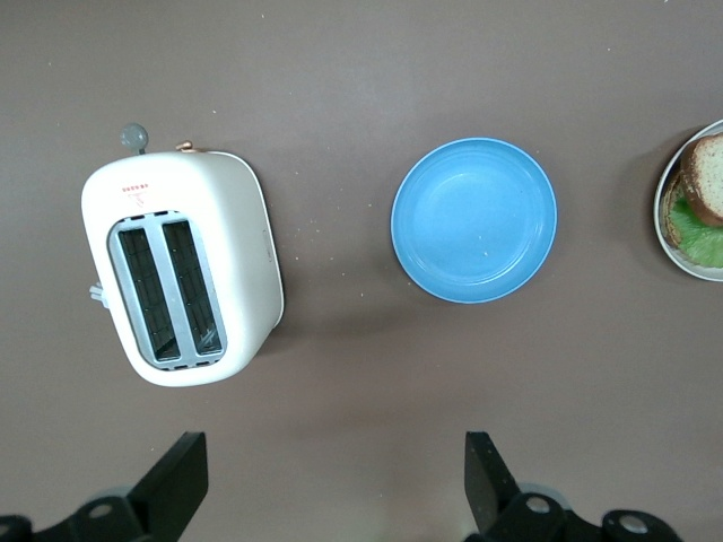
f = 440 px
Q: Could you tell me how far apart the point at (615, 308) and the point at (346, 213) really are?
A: Approximately 373 millimetres.
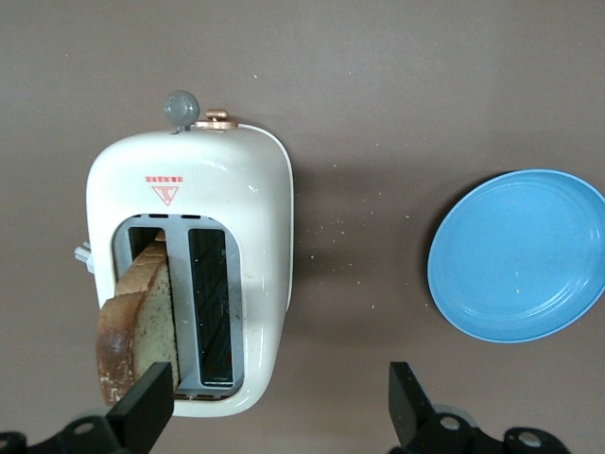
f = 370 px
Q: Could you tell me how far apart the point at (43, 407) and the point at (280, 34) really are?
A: Approximately 565 millimetres.
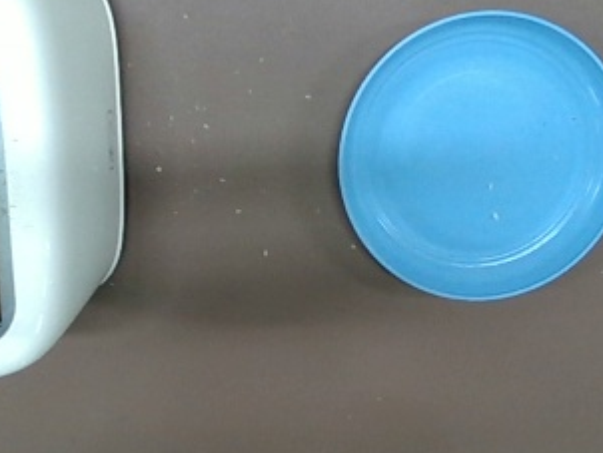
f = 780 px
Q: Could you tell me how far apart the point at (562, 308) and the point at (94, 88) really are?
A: Approximately 366 millimetres.
